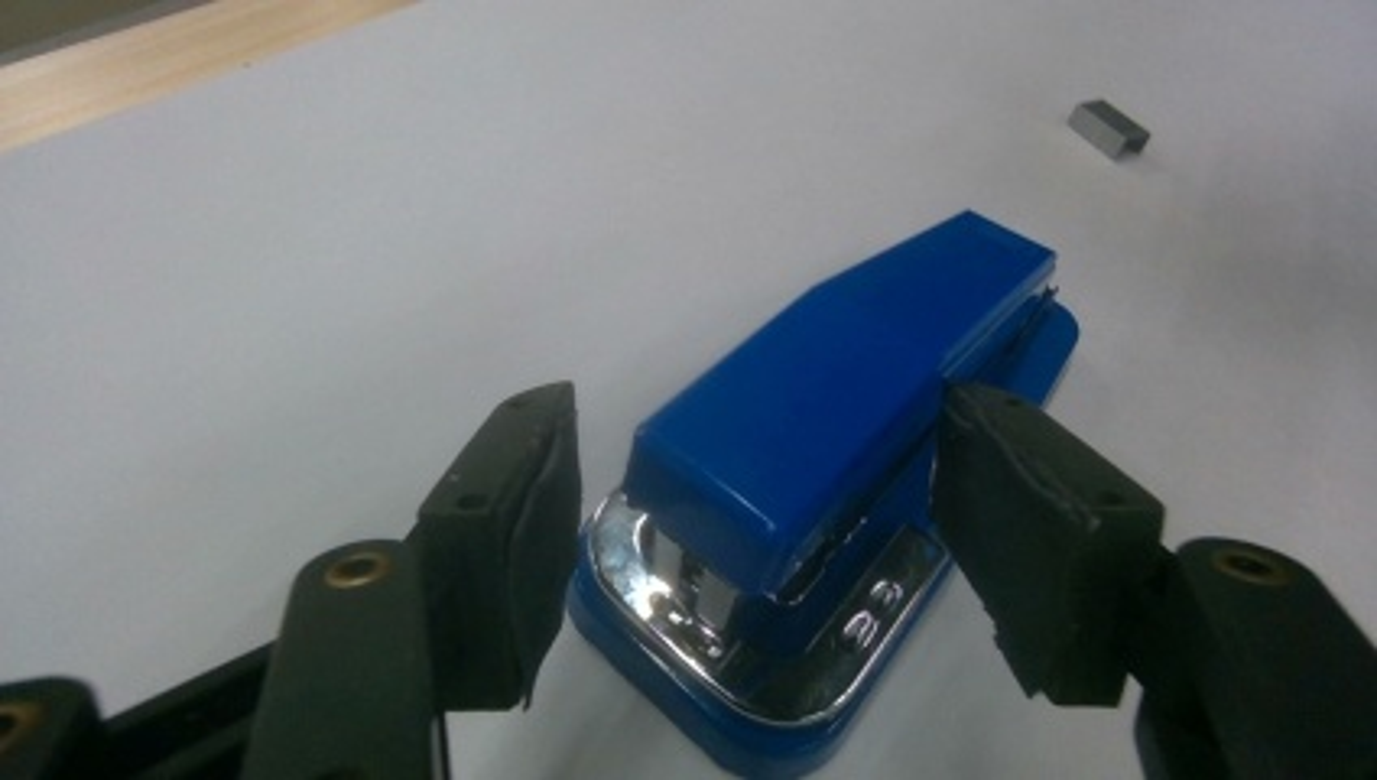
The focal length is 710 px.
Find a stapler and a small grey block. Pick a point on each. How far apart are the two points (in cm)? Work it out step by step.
Stapler: pixel (768, 560), depth ≈ 8.4 cm
Small grey block: pixel (1105, 128), depth ≈ 24.0 cm
Gap across the image ≈ 17.3 cm
Depth gap = 24.0 - 8.4 = 15.6 cm
Distance = √(gap across the image² + depth gap²) = √(17.3² + 15.6²) = 23.3 cm
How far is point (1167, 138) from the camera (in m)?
0.252
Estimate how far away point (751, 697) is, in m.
0.109
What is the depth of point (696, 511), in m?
0.087
